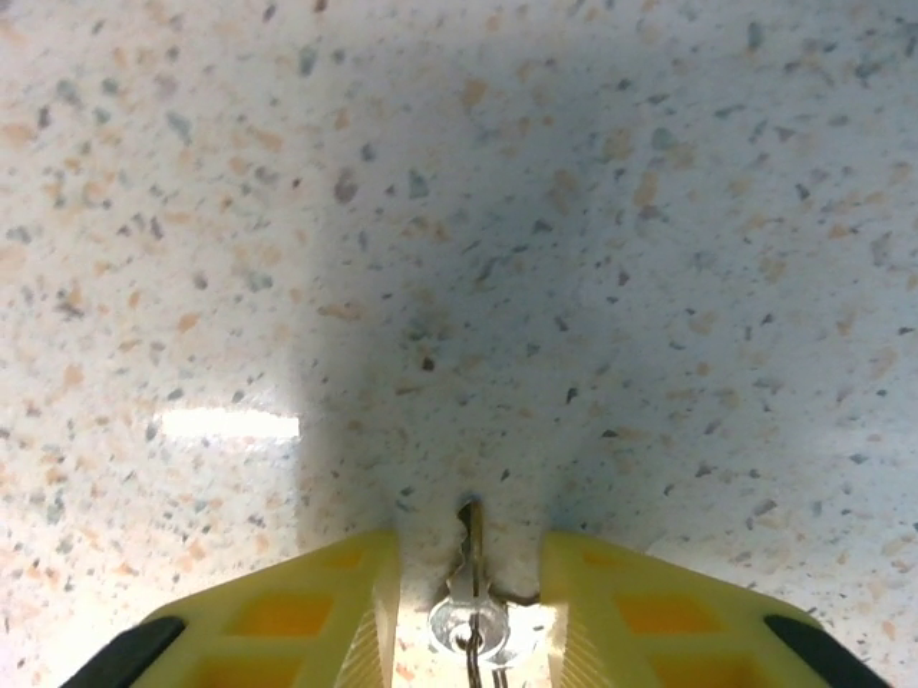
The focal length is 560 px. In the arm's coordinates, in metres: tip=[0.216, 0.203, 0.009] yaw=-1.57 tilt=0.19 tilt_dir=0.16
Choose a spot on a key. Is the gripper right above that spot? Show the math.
Key: at (471, 574)
Going straight down, the gripper lands at: (469, 555)
Error right in the image ≈ 0.000 m
Error up in the image ≈ -0.004 m
Image right, in the arm's axes = (cos(yaw), sin(yaw)) = (cos(-1.57), sin(-1.57)) = (0.001, -1.000)
Image up, in the arm's axes = (-sin(yaw), cos(yaw)) = (1.000, 0.001)
Move = error right × image right + error up × image up = 0.000 × (0.001, -1.000) + (-0.004) × (1.000, 0.001) = (-0.004, 0.000) m
New position = tip + move = (0.216, 0.203) + (-0.004, 0.000) = (0.212, 0.203) m
Distance to move = √((-0.004)² + 0.000²) = 0.004 m
Lined up (within 0.02 m)? 0.004 < 0.02, so yes
